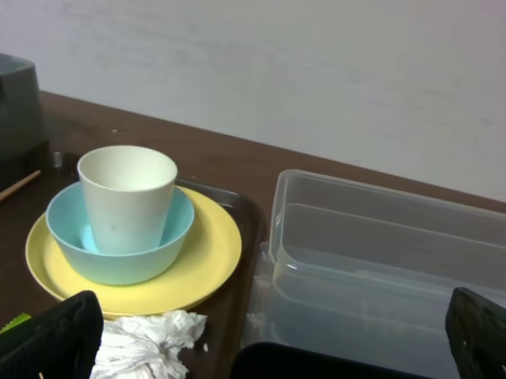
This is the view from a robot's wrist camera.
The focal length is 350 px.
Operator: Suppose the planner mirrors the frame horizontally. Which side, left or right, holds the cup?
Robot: right
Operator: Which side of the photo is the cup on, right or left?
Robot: left
